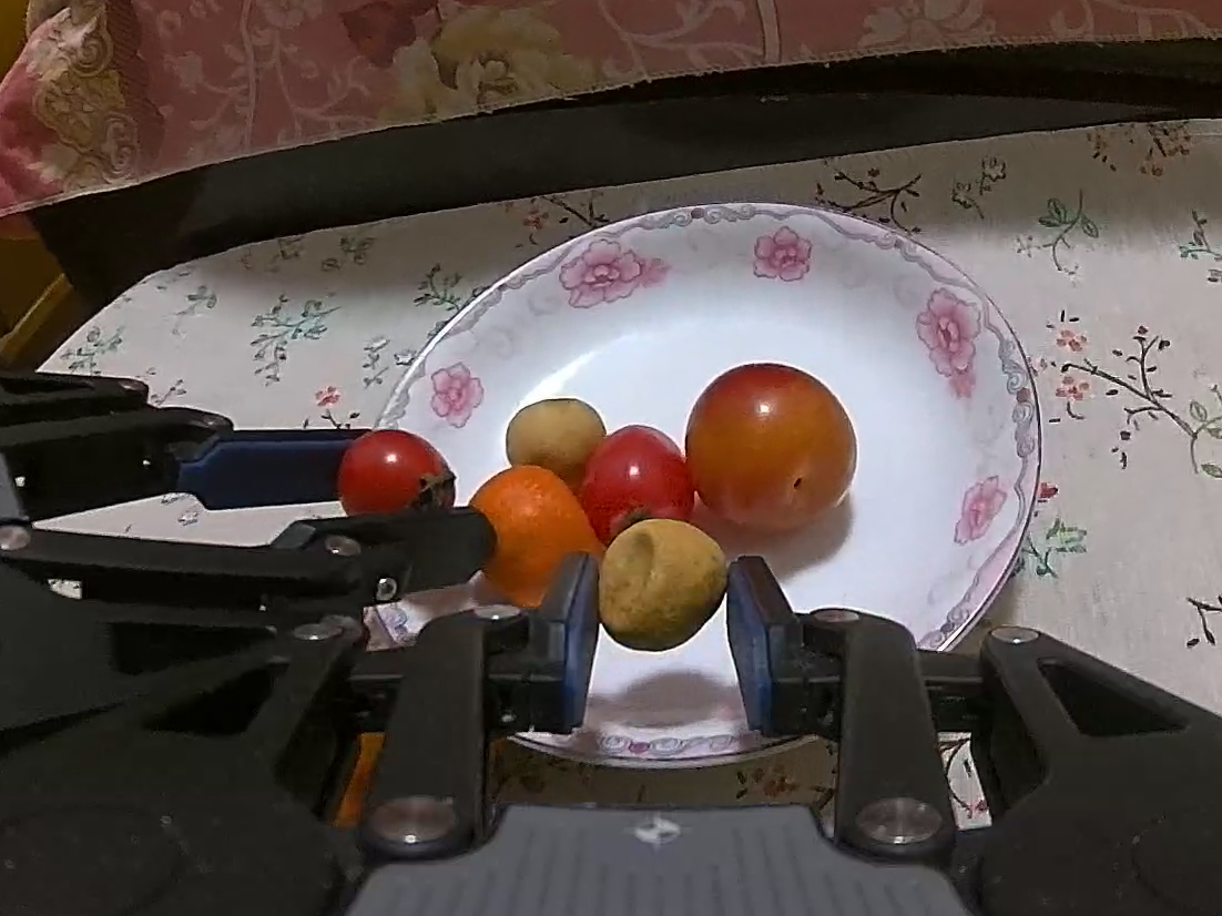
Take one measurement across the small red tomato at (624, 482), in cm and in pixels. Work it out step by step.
Real size ≈ 2.8 cm
Edge pixels: (576, 496), (686, 465)
Apparent size = √((686 - 576)² + (496 - 465)²) = 114 px
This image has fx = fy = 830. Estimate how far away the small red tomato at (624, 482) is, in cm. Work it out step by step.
Depth = focal length × real size / apparent size = 830 × 2.8 / 114 = 20.4 cm
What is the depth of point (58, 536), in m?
0.11
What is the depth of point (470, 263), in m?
0.34
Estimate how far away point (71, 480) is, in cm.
14.3
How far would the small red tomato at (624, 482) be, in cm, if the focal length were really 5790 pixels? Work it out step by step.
Depth = focal length × real size / apparent size = 5790 × 2.8 / 114 = 142.2 cm
